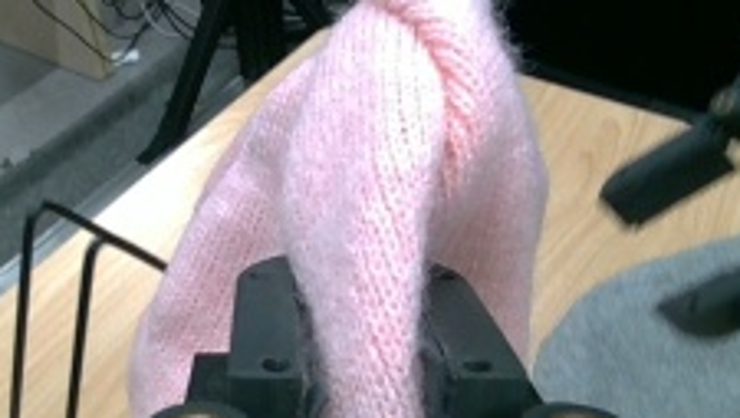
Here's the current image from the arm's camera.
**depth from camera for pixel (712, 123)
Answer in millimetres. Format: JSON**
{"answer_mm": 249}

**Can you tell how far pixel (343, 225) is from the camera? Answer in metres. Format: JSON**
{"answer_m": 0.094}

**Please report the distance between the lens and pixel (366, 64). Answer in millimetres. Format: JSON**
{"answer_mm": 103}

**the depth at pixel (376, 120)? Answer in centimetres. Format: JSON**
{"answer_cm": 9.8}

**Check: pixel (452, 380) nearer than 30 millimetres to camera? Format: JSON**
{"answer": false}

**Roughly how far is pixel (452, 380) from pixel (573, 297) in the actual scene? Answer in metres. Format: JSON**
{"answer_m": 0.342}

